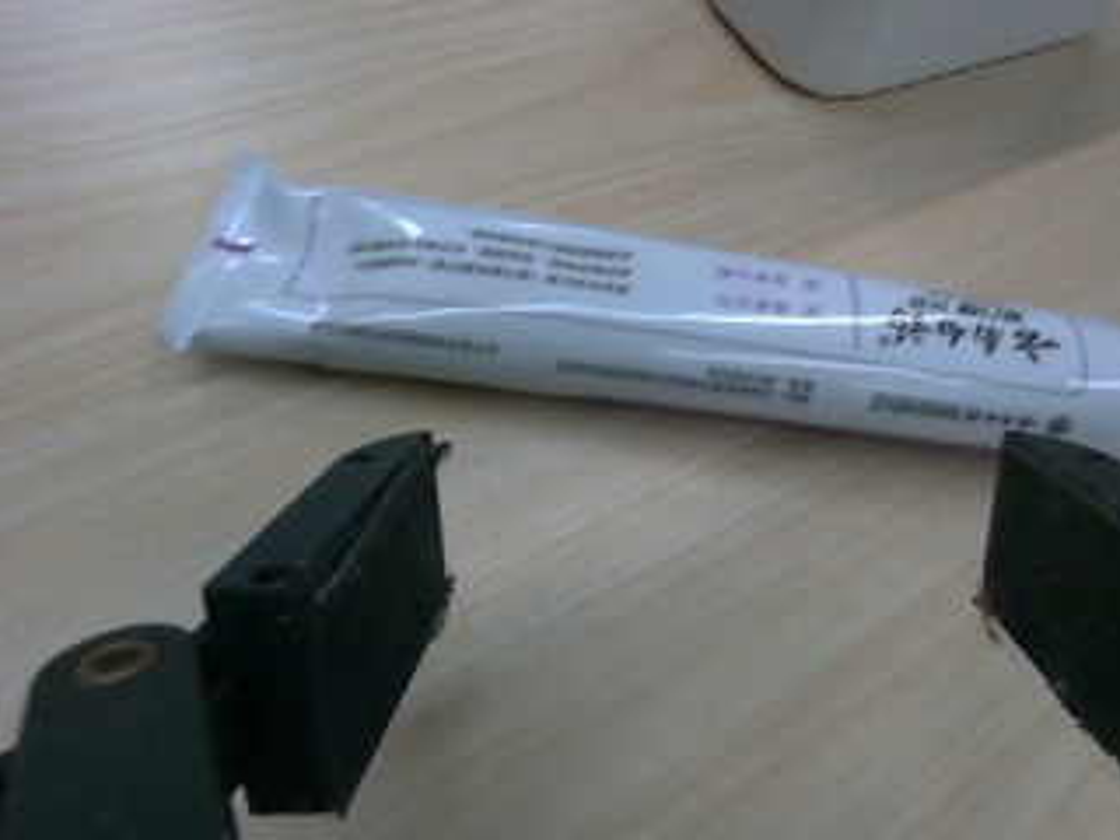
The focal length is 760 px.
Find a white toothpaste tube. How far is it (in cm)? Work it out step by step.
Location: (341, 278)
Edge pixels: (690, 409), (709, 249)
Size in the image = sqrt((709 - 690)**2 + (409 - 249)**2) = 161 px
True size ~ 3.1 cm
Distance = focal length * true size / size in the image = 760 * 3.1 / 161 = 14.6 cm
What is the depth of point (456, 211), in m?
0.146
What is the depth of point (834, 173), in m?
0.199
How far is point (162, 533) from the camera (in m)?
0.120
